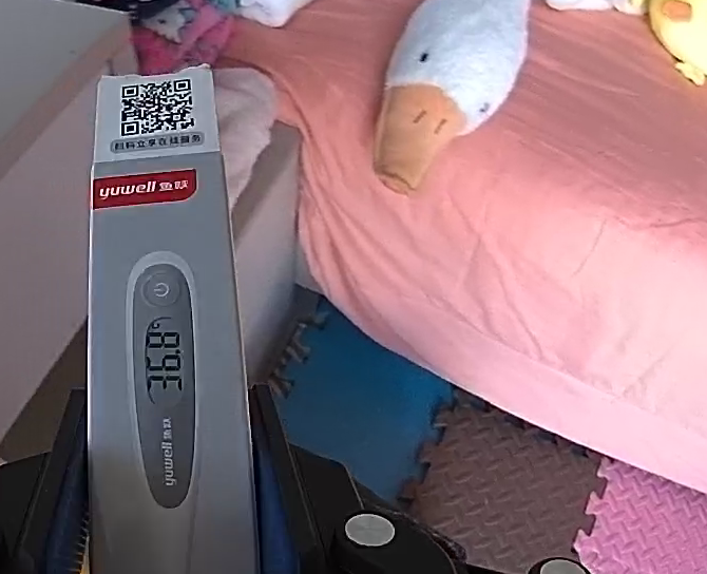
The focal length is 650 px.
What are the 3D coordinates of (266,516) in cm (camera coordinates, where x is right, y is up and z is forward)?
(-1.2, -3.4, 9.2)

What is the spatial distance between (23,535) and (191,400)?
0.118 ft

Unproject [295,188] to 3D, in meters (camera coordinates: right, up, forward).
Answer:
(-0.068, 0.118, 0.771)

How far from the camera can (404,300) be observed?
0.854 metres

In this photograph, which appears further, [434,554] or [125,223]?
[125,223]

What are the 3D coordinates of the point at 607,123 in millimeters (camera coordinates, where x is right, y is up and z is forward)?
(312, 182, 716)

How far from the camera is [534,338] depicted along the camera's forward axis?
32.08 inches

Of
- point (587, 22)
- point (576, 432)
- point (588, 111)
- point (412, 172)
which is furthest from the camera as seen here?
point (576, 432)

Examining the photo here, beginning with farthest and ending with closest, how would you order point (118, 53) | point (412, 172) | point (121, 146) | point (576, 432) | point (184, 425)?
1. point (576, 432)
2. point (412, 172)
3. point (118, 53)
4. point (121, 146)
5. point (184, 425)

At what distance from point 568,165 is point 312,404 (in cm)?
53.6

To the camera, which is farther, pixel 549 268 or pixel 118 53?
pixel 549 268

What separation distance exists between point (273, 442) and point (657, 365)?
0.784m

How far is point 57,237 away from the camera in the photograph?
0.327 meters

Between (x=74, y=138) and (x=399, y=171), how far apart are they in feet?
1.219

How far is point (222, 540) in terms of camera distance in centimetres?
9.1

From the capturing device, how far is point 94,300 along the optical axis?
10.3 cm

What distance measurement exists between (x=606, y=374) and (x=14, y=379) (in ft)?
2.367

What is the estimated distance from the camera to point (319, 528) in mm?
82

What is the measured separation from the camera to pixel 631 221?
67.2 cm

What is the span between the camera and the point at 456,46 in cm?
62.5

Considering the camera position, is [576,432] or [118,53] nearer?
[118,53]

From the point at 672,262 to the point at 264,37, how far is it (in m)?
0.534

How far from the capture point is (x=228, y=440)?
9.8cm
